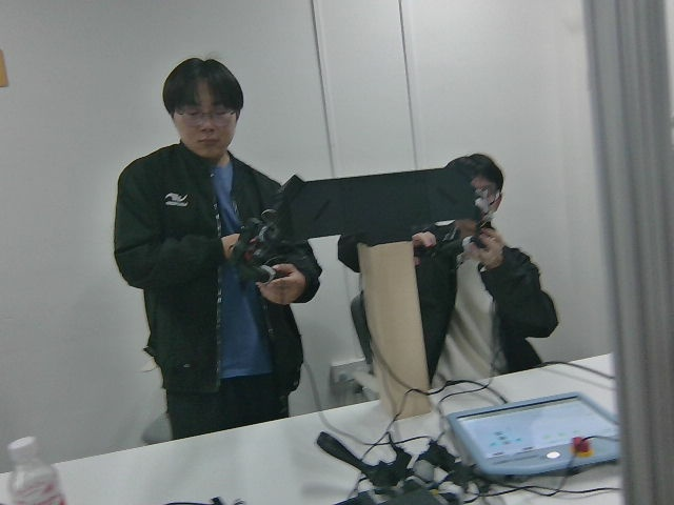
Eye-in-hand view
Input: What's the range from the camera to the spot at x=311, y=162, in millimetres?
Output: I'd say 2347 millimetres.
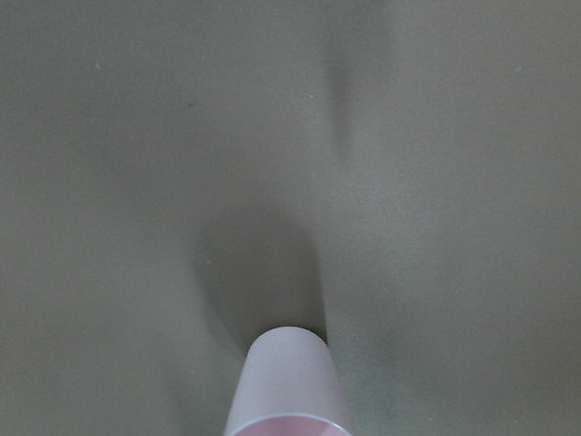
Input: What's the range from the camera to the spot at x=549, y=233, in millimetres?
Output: I'd say 267 millimetres.
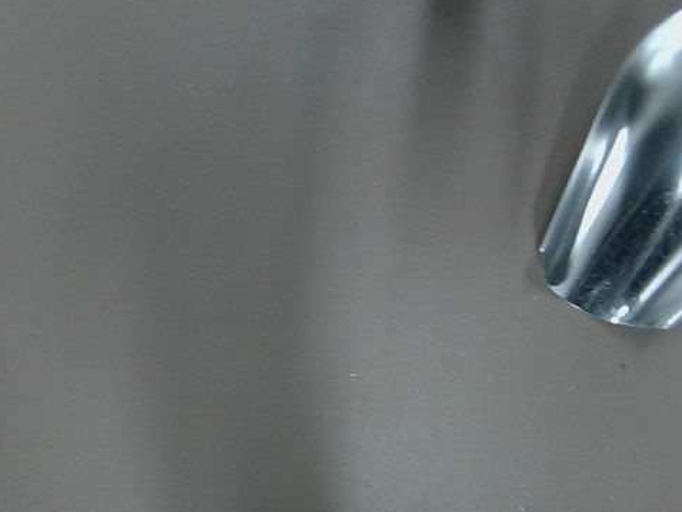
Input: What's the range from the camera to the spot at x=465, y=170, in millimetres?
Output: I'd say 310 millimetres.
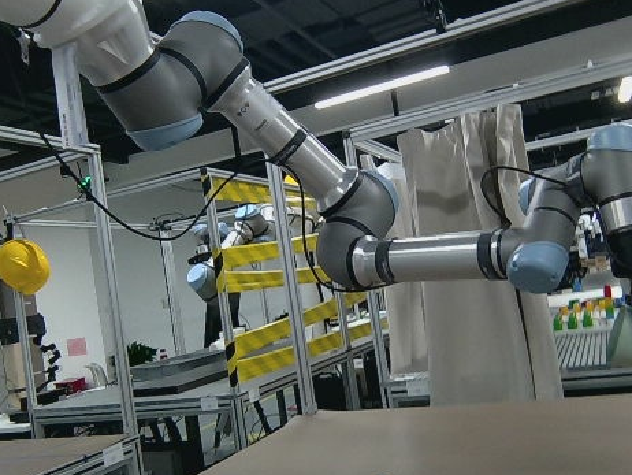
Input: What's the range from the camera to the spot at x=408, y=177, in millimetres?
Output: I'd say 2256 millimetres.
